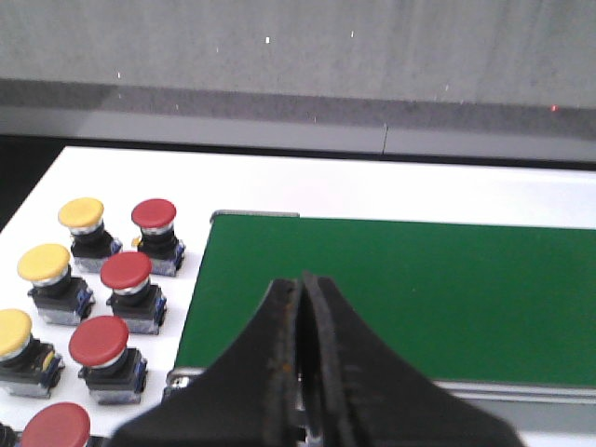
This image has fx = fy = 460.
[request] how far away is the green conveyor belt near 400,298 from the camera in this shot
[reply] From where the picture was taken, the green conveyor belt near 400,298 is about 352 mm away.
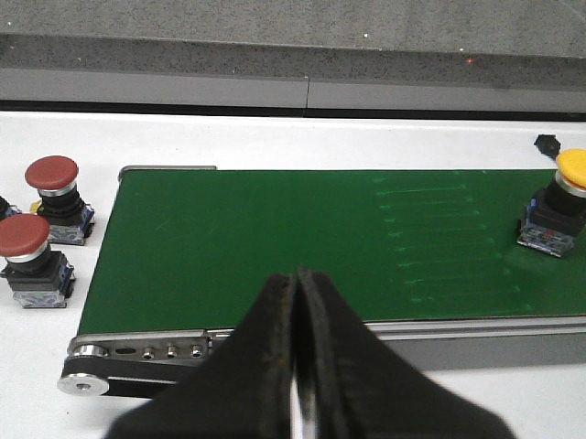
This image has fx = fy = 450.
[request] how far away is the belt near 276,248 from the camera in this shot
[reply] From where the picture was taken, the belt near 276,248 is about 331 mm away.
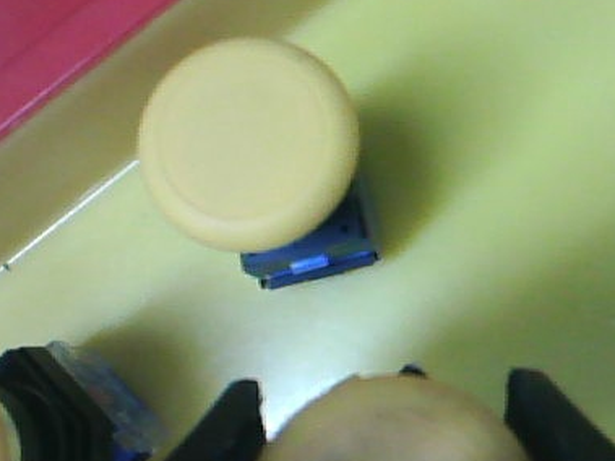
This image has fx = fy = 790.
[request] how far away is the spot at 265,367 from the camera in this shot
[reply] From where the picture was taken, the spot at 265,367 is about 207 mm away.
